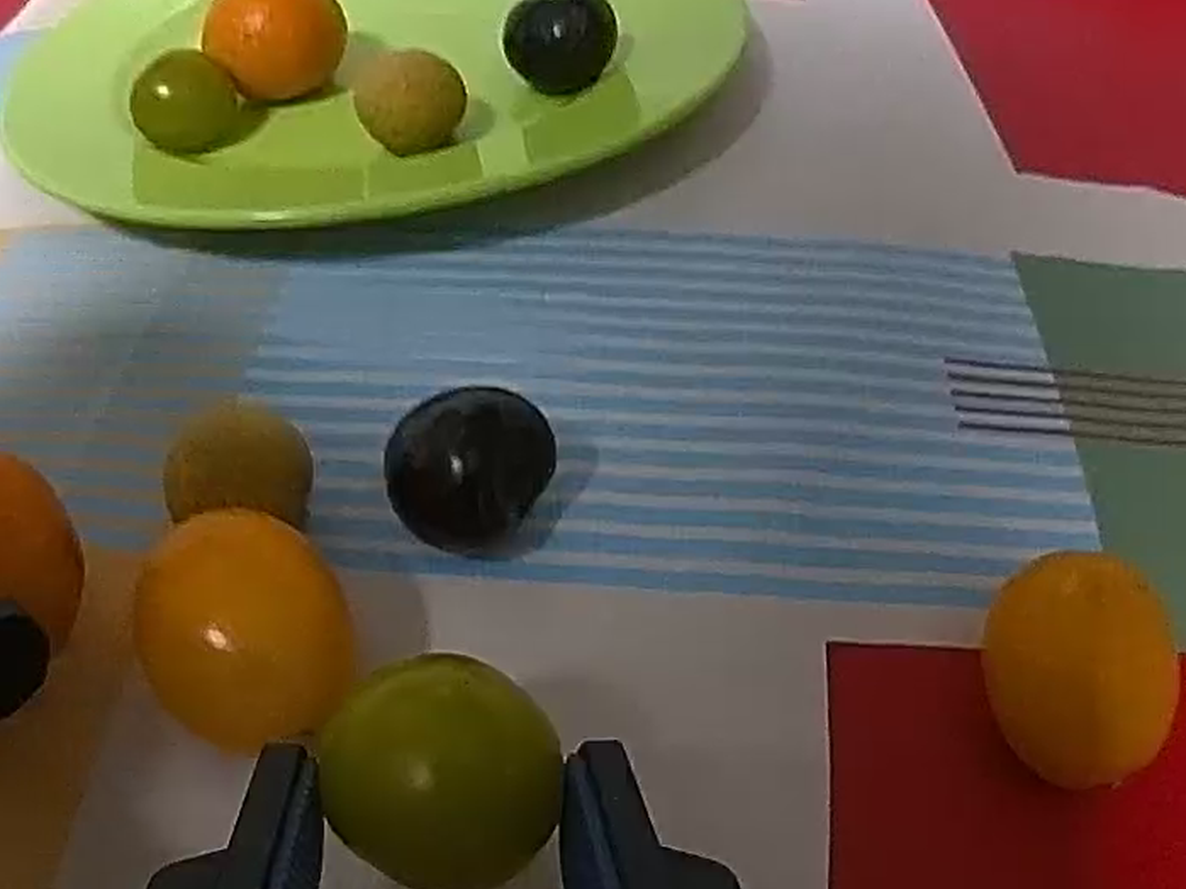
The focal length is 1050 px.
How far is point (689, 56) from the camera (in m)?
0.251
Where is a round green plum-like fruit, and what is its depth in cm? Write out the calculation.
Pixel: (443, 772)
Edge pixels: (344, 696), (538, 851)
Size in pixels = sqrt((538 - 344)**2 + (851 - 696)**2) = 248 px
Physical size ~ 2.8 cm
Distance = focal length * physical size / size in pixels = 1050 * 2.8 / 248 = 11.9 cm
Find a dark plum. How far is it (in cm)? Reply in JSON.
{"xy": [562, 39], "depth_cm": 24.9}
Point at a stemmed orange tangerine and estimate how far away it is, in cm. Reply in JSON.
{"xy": [274, 39], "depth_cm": 25.7}
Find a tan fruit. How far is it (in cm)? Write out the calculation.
Pixel: (409, 102)
Edge pixels: (353, 102), (467, 102)
Size in pixels = 467 - 353 = 114 px
Physical size ~ 2.7 cm
Distance = focal length * physical size / size in pixels = 1050 * 2.7 / 114 = 24.9 cm
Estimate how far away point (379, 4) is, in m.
0.316
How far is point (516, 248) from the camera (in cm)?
22.9
